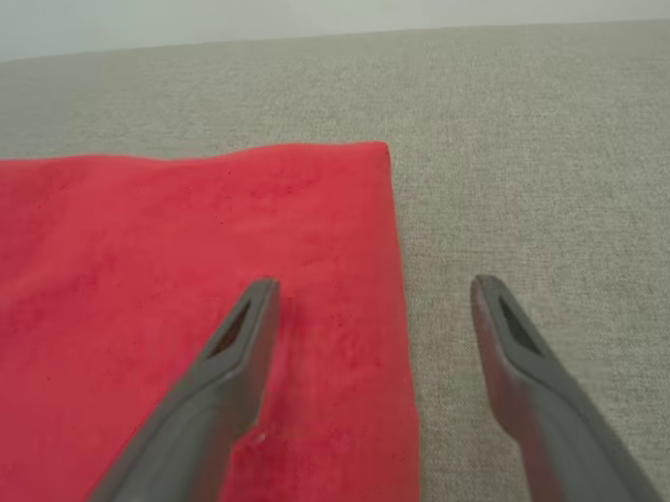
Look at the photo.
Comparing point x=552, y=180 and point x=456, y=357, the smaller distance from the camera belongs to point x=456, y=357.
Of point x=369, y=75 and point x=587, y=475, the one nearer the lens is point x=587, y=475.
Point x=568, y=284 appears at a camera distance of 0.160m.
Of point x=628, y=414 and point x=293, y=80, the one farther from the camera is point x=293, y=80.
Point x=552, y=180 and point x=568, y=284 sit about 0.058m from each other.
